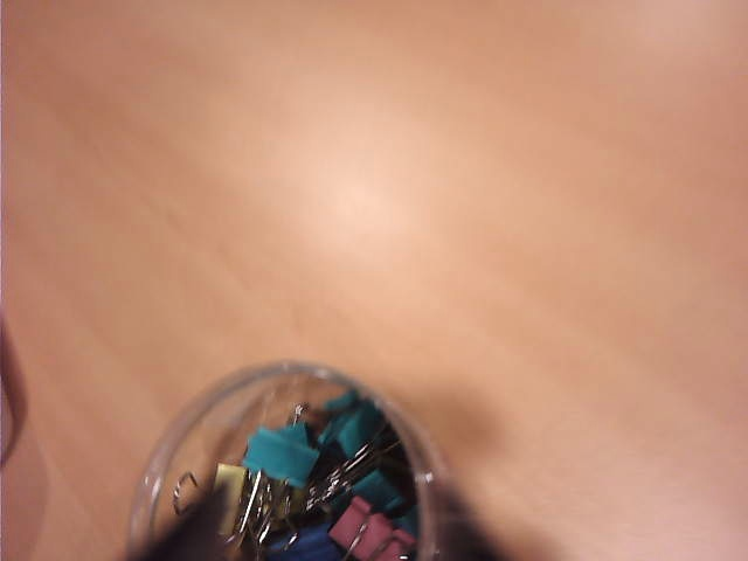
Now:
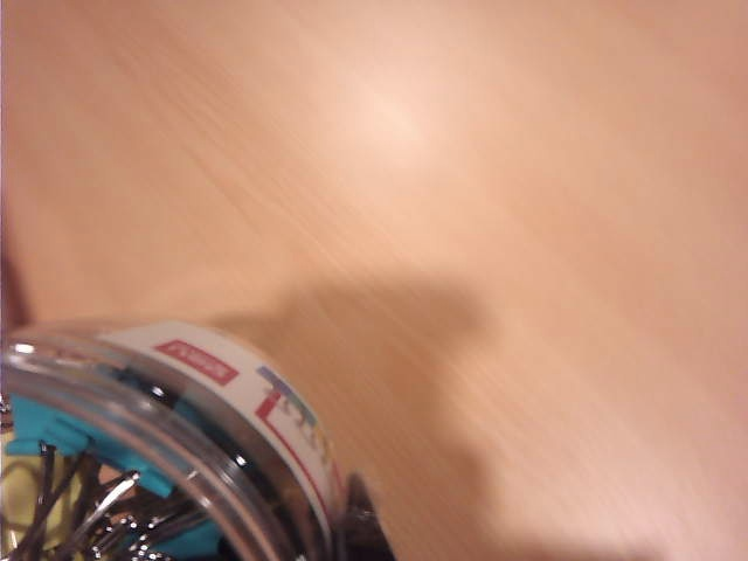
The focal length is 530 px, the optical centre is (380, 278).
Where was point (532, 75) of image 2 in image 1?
[384, 102]
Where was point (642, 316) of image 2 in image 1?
[472, 251]
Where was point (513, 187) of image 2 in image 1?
[377, 179]
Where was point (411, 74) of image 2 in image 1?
[299, 113]
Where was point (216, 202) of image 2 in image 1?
[155, 224]
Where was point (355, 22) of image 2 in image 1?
[257, 83]
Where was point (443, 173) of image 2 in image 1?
[326, 177]
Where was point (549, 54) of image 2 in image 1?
[395, 86]
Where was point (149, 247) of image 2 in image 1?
[101, 265]
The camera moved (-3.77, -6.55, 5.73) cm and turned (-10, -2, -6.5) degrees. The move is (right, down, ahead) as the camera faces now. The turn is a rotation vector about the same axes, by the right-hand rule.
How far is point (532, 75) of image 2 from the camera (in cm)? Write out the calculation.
Same point in image 1: (384, 102)
Lens distortion: small
Corrected for the turn = (384, 102) rotated by (10, 2, 6.5) degrees = (431, -6)
Shift in x = 431 − 532 = -101 px
Pixels from centre = 431 − 380 = 51 px
Depth = (focal length × move right − pixels from centre × move ahead) ÷ shift = (530 × (-3.77) − 51 × 5.73) ÷ (-101) = (-1998.1 − 292.23) ÷ (-101) = -2290.33 ÷ (-101) = 22.7 cm
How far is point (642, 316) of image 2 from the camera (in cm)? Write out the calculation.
Same point in image 1: (472, 251)
Lens distortion: small
Corrected for the turn = (472, 251) rotated by (10, 2, 6.5) degrees = (501, 168)
Shift in y = 168 − 316 = -148 px
Pixels from centre = 168 − 278 = -110 px
Depth = (focal length × move down − pixels from centre × move ahead) ÷ shift = (530 × (-6.55) − (-110) × 5.73) ÷ (-148) = (-3471.5 − (-630.3)) ÷ (-148) = -2841.2 ÷ (-148) = 19.2 cm
